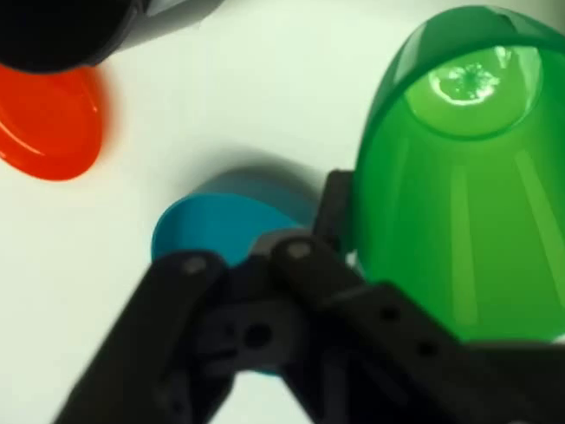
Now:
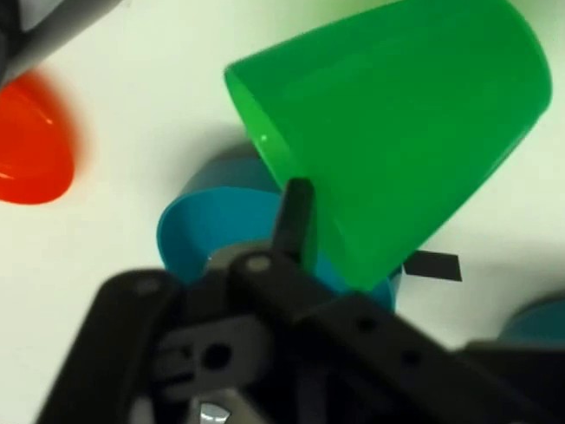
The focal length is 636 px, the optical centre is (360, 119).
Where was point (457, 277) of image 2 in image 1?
hidden
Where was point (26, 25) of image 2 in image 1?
[150, 11]
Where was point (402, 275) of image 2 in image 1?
hidden
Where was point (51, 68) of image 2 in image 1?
[111, 67]
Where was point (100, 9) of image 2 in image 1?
[190, 19]
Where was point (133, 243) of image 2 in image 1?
[128, 235]
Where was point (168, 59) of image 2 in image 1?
[216, 79]
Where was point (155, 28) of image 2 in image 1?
[214, 51]
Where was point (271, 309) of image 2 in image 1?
on the gripper
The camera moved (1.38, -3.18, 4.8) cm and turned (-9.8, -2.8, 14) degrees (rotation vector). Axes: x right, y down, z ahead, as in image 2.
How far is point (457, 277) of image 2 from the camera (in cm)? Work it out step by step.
Match in image 1: hidden, so can't triangulate
Depth ~ 30.5 cm
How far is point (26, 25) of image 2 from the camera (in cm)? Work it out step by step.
Match in image 1: (150, 11)
Lens distortion: small
Without the rotation = (150, 11) rotated by (9.8, 2.8, -14) degrees = (143, -49)
Disparity in x = 143 - 26 = 117 px
Pixels from centre = 143 - 360 = -217 px
Depth = (focal length * move right - pixels from centre * move ahead) / disparity = (636 * 1.38 - (-217) * 4.8) / 117 = (877.68 - (-1041.6)) / 117 = 1919.28 / 117 = 16.4 cm
